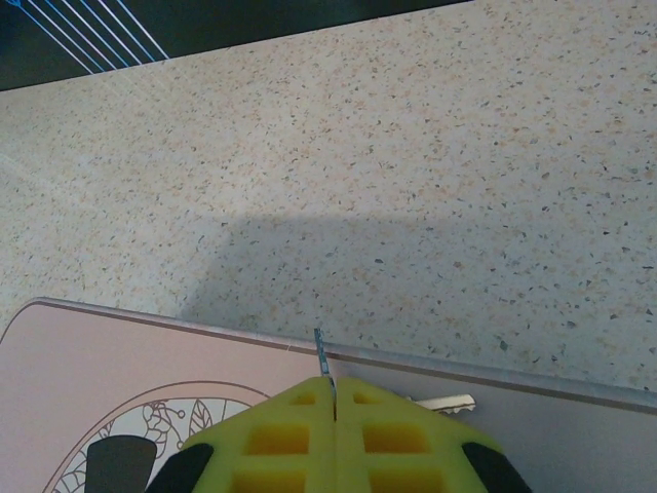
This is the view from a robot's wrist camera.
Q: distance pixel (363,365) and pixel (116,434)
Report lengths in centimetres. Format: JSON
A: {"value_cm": 8.3}
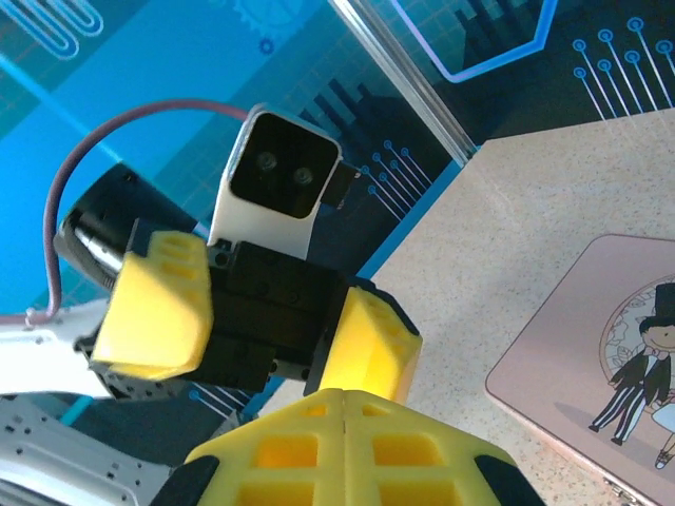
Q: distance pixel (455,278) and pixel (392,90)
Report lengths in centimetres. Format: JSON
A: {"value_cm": 45.0}
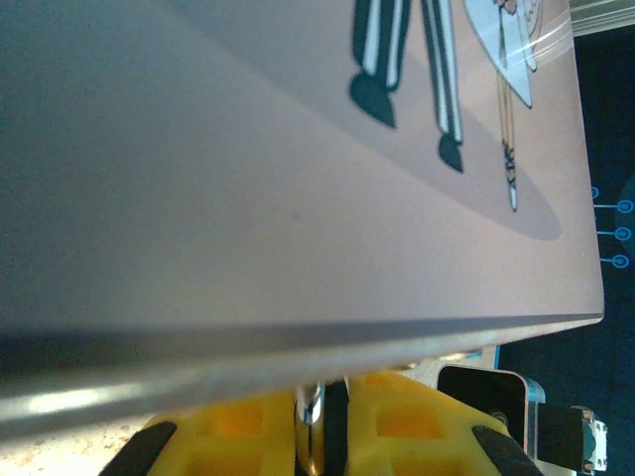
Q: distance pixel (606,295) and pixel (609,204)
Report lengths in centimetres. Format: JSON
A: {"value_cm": 12.2}
